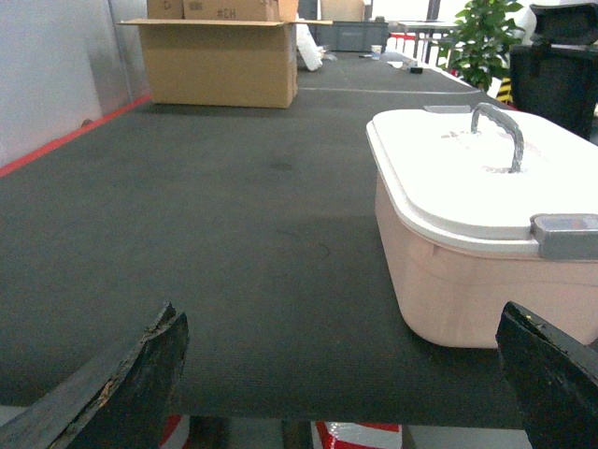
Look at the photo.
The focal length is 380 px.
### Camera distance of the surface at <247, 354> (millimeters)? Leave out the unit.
369

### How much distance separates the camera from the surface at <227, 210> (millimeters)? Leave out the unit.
612

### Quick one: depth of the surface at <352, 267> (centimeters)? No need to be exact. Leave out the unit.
48

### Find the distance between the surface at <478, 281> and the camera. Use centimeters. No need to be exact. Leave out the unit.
30

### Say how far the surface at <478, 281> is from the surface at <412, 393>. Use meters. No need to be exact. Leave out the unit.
0.13

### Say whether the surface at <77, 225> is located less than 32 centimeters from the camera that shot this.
Nope

